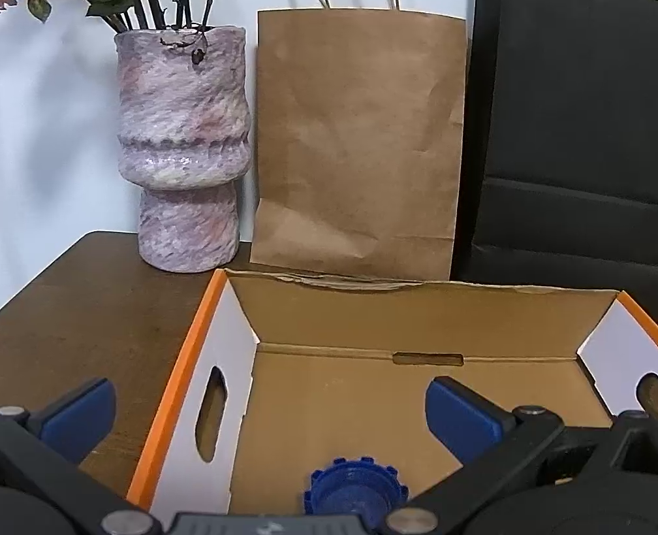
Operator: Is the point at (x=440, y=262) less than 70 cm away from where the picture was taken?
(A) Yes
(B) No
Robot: (A)
